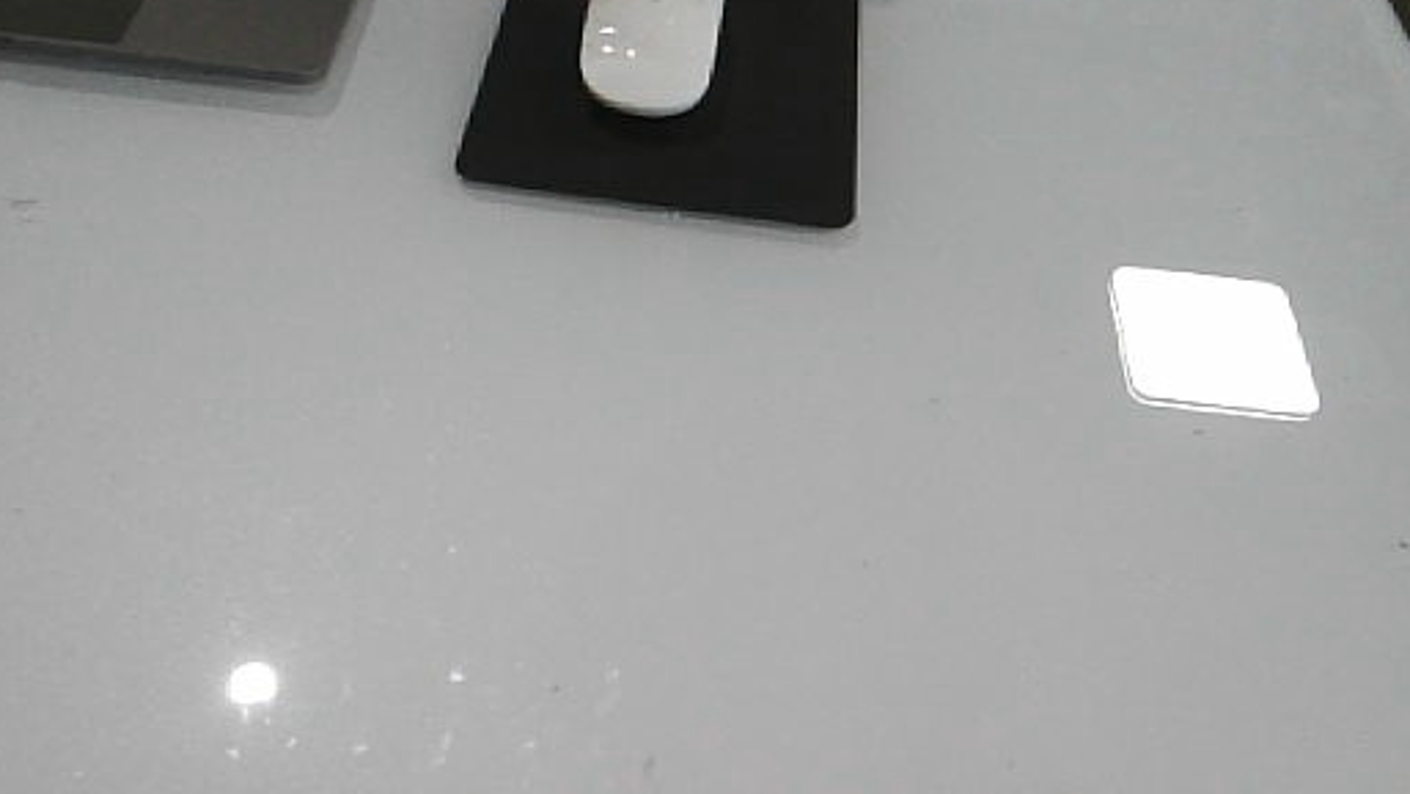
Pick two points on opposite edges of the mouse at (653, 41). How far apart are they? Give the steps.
Actual size ~ 5.6 cm
Opposite edges: (585, 30), (715, 51)
Size in pixels = sqrt((715 - 585)**2 + (51 - 30)**2) = 132 px
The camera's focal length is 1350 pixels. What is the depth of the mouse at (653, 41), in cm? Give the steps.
Distance = focal length * actual size / size in pixels = 1350 * 5.6 / 132 = 57.3 cm
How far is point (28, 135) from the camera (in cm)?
53.6
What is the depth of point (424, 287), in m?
0.505
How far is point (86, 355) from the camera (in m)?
0.469
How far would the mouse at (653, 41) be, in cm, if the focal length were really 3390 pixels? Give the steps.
Distance = focal length * actual size / size in pixels = 3390 * 5.6 / 132 = 143.8 cm
